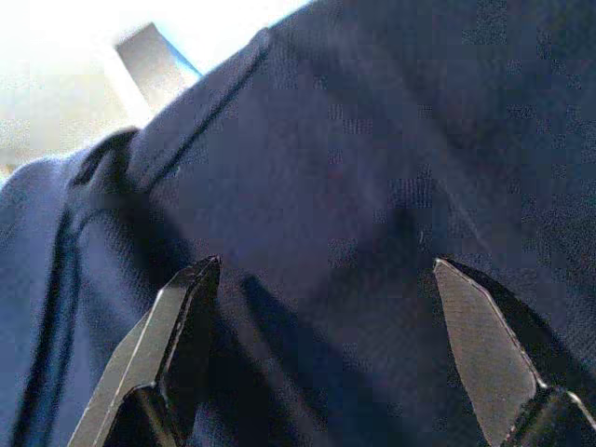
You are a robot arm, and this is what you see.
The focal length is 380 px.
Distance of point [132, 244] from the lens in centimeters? 10.6
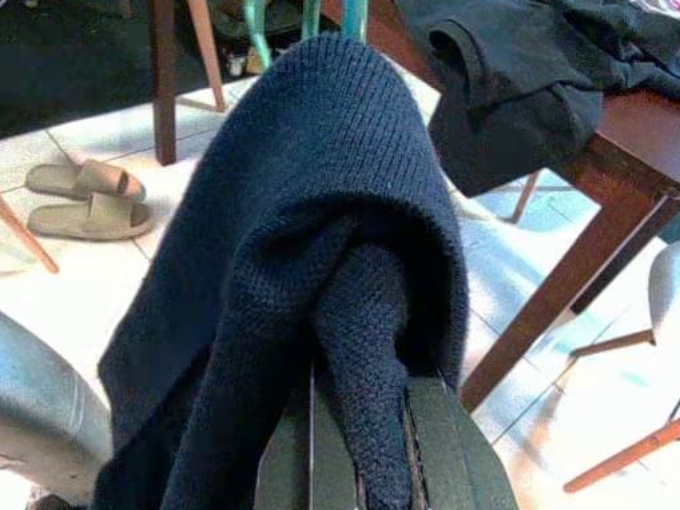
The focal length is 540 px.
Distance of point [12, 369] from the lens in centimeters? 34.2
